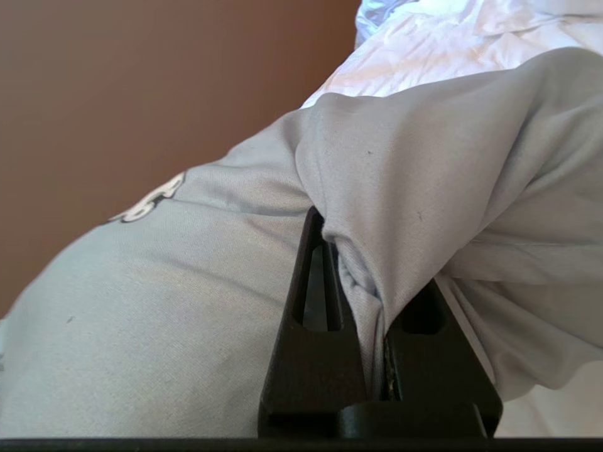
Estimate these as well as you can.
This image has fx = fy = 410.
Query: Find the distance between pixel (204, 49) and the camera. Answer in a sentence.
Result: It's roughly 1.44 m from the lens.
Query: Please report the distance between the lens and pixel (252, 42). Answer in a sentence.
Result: It's roughly 1.42 m from the lens.
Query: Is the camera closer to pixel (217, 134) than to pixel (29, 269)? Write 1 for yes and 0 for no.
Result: 0
